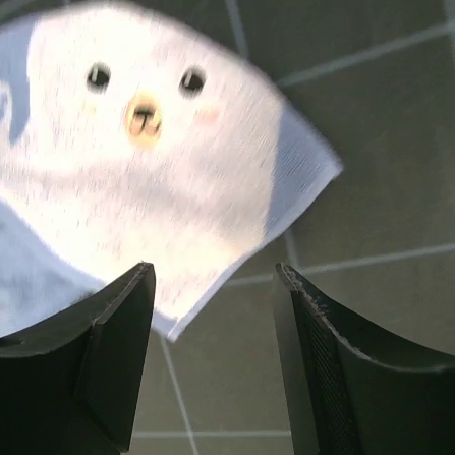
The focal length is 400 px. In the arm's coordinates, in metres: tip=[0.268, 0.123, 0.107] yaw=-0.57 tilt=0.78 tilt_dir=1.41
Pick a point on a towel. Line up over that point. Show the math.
Towel: at (112, 141)
Going straight down, the gripper lands at: (268, 236)
Offset right in the picture ≈ -0.093 m
Offset up in the picture ≈ 0.053 m
Picture right, in the arm's axes = (cos(yaw), sin(yaw)) = (cos(-0.57), sin(-0.57)) = (0.842, -0.540)
Picture up, in the arm's axes = (-sin(yaw), cos(yaw)) = (0.540, 0.842)
Move = offset right · picture right + offset up · picture up = -0.093 · (0.842, -0.540) + 0.053 · (0.540, 0.842) = (-0.050, 0.095) m
New position = tip + move = (0.268, 0.123) + (-0.050, 0.095) = (0.218, 0.218) m
Length of the move = √((-0.050)² + 0.095²) = 0.107 m
Lined up before moving (within 0.02 m)? 0.107 ≥ 0.02, so no
